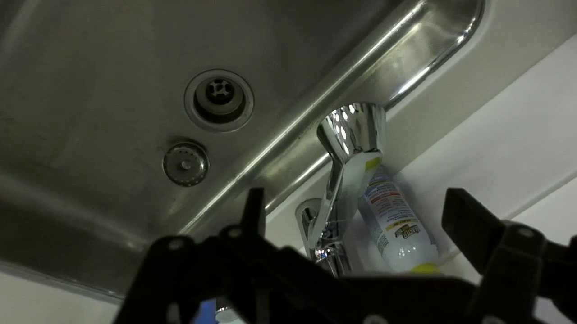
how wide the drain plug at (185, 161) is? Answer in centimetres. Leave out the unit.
7.6
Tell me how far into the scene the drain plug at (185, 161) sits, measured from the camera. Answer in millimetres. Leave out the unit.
582
